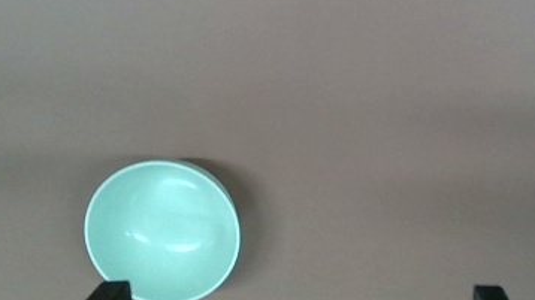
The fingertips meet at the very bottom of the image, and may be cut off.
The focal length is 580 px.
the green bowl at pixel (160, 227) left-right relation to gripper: Left
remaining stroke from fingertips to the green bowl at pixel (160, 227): 37.7 cm
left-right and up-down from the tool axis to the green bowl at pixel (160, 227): Left: 16.2 cm, down: 11.8 cm
